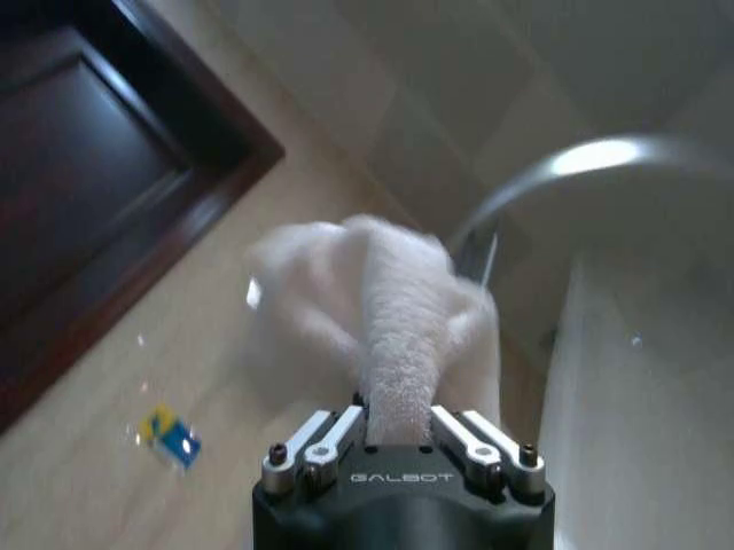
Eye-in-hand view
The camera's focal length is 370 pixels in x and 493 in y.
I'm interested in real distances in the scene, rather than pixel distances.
Point (523, 102) from point (556, 290), distance? Round it. Reply in plain English.
About 20 inches apart.
distance from camera to point (356, 33)? Round it. Reply in plain English.
Close to 47 inches.
Please report the distance between the lens and point (523, 102). Round it. Reply in plain English.
It's roughly 42 inches from the lens.
How far apart, point to point, are point (177, 41) and point (413, 100)? Round it. Reply in plain English.
approx 31 inches
Estimate the camera's range to point (413, 100). Round it. Reply in plain English.
Close to 48 inches.
Is point (539, 76) farther from the camera than point (556, 290), or is it the other way around? Reply in plain English.
Point (556, 290), by depth.
